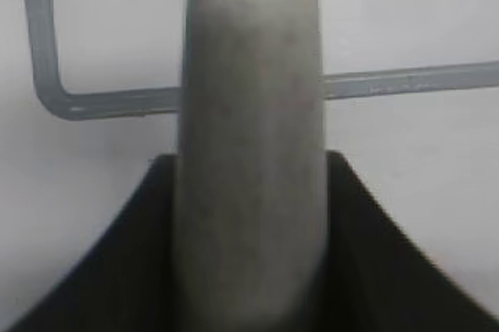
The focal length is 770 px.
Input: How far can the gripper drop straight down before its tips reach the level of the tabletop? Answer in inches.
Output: To bring its tips level with the tabletop, the hand must descend 4.9 inches.
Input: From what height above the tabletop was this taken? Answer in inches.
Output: The camera is 9.5 inches above the tabletop.
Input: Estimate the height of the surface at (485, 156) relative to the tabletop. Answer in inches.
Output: The surface at (485, 156) is 0.0 inches above the tabletop.
